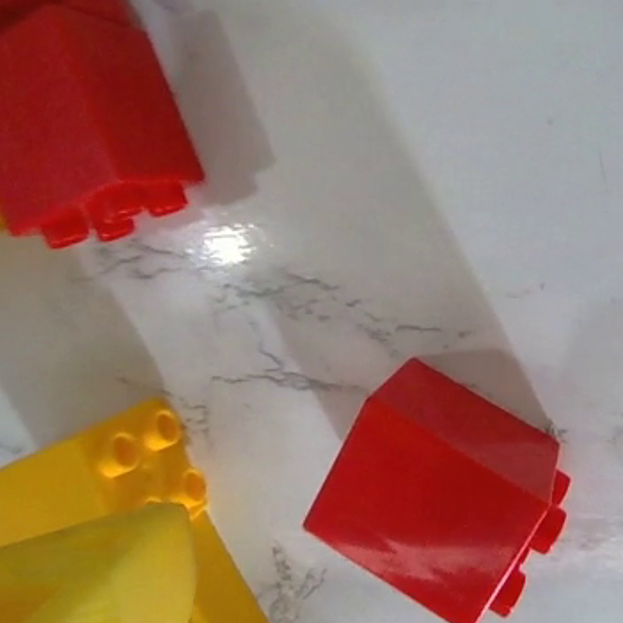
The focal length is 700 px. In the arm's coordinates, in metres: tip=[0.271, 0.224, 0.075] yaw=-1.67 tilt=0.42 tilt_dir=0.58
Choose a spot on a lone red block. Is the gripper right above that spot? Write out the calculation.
Lone red block: pixel (439, 492)
Spot straight below the gripper: (470, 452)
Offset right in the image ≈ -0.006 m
Offset up in the image ≈ -0.008 m
Image right, in the arm's axes = (cos(yaw), sin(yaw)) = (cos(-1.67), sin(-1.67)) = (-0.099, -0.995)
Image up, in the arm's axes = (-sin(yaw), cos(yaw)) = (0.995, -0.099)
Move = offset right × image right + offset up × image up = -0.006 × (-0.099, -0.995) + (-0.008) × (0.995, -0.099) = (-0.007, 0.007) m
Goal = tip + move = (0.271, 0.224) + (-0.007, 0.007) = (0.264, 0.231) m
Distance to move = √((-0.007)² + 0.007²) = 0.010 m
Lined up (within 0.02 m)? 0.010 < 0.02, so yes
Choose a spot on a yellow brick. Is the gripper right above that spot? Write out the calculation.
Yellow brick: pixel (137, 465)
Spot straight below the gripper: (470, 452)
Offset right in the image ≈ -0.080 m
Offset up in the image ≈ -0.015 m
Image right, in the arm's axes = (cos(yaw), sin(yaw)) = (cos(-1.67), sin(-1.67)) = (-0.099, -0.995)
Image up, in the arm's axes = (-sin(yaw), cos(yaw)) = (0.995, -0.099)
Move = offset right × image right + offset up × image up = -0.080 × (-0.099, -0.995) + (-0.015) × (0.995, -0.099) = (-0.007, 0.081) m
Goal = tip + move = (0.271, 0.224) + (-0.007, 0.081) = (0.264, 0.305) m
Distance to move = √((-0.007)² + 0.081²) = 0.081 m
Lined up (within 0.02 m)? 0.081 ≥ 0.02, so no
